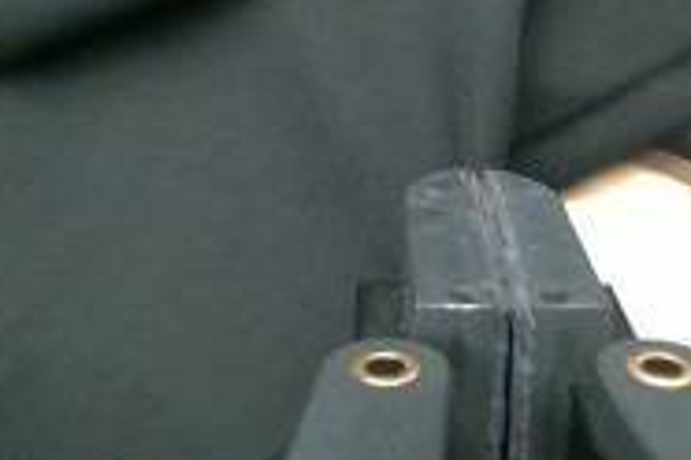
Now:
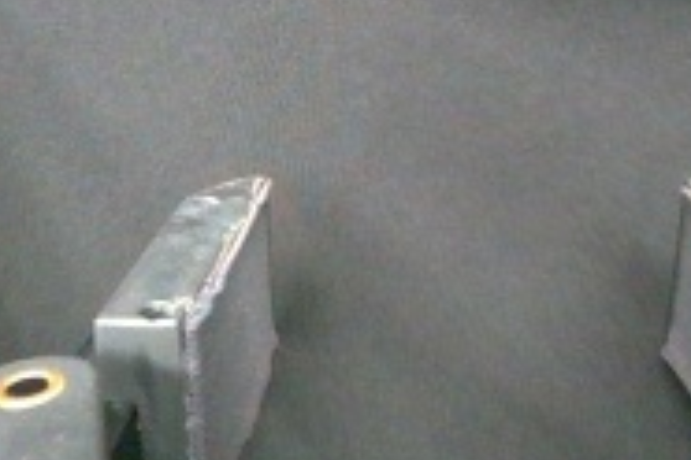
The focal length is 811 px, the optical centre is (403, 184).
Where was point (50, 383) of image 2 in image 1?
on the gripper
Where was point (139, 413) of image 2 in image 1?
on the gripper
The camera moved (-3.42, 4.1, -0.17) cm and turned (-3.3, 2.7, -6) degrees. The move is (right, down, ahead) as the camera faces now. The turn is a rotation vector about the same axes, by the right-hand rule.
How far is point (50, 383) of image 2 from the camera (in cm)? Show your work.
In image 1: it moves with the camera, so can't triangulate
Depth by eye ≈ 6.4 cm
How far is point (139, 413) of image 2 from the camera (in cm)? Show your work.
In image 1: it moves with the camera, so can't triangulate
Depth by eye ≈ 6.7 cm
